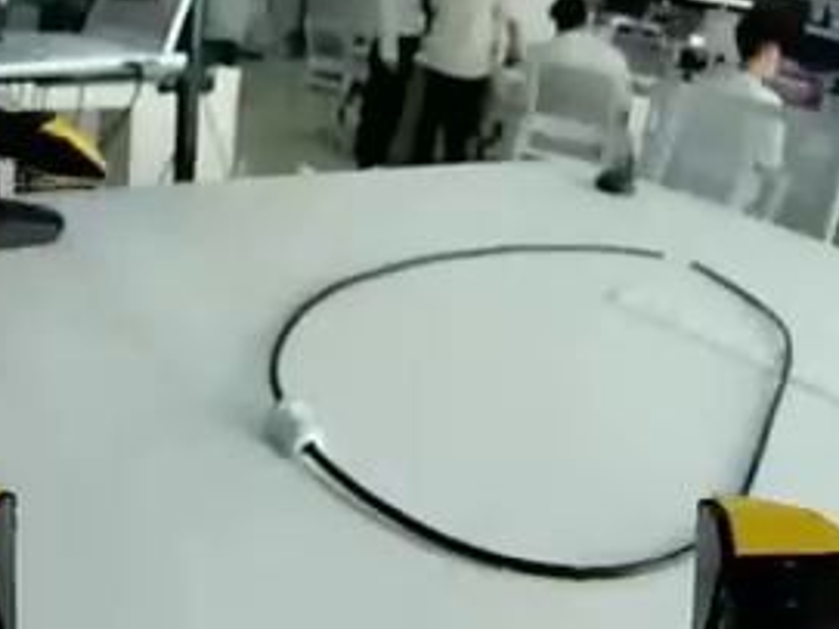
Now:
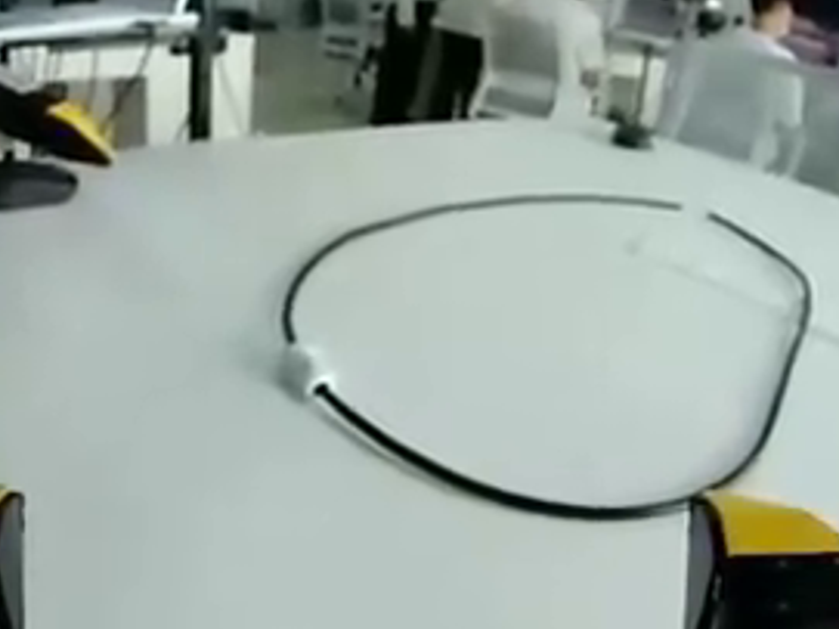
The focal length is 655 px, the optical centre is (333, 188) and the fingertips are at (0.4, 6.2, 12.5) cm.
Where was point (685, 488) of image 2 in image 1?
[667, 544]
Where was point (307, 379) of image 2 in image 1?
[295, 438]
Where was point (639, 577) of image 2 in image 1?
out of view
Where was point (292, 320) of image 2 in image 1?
[279, 375]
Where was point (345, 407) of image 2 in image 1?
[332, 466]
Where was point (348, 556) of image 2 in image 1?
[334, 616]
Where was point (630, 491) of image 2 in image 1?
[612, 548]
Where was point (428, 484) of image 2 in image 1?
[415, 544]
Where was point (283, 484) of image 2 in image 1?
[268, 538]
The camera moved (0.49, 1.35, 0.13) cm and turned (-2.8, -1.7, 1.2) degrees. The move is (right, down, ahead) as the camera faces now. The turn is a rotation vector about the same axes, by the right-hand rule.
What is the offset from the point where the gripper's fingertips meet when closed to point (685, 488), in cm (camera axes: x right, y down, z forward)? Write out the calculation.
Same point in image 1: (667, 544)
Lens distortion: too large to triangulate
Estimated depth ≈ 24.8 cm
Right of the camera ≈ 16.3 cm
Down from the camera ≈ 13.8 cm
From the fingertips = (right, down, depth) - fingertips = (16.3, 13.8, 24.8) - (0.4, 6.2, 12.5) = (15.9, 7.6, 12.3) cm
Between the fingers? no
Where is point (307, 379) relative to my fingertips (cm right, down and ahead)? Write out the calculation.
Same point in image 1: (295, 438)
Lens distortion: too large to triangulate
Estimated depth ≈ 30.9 cm
Right of the camera ≈ -1.3 cm
Down from the camera ≈ 9.3 cm
From the fingertips = (right, down, depth) - fingertips = (-1.3, 9.3, 30.9) - (0.4, 6.2, 12.5) = (-1.7, 3.1, 18.4) cm
Between the fingers? no
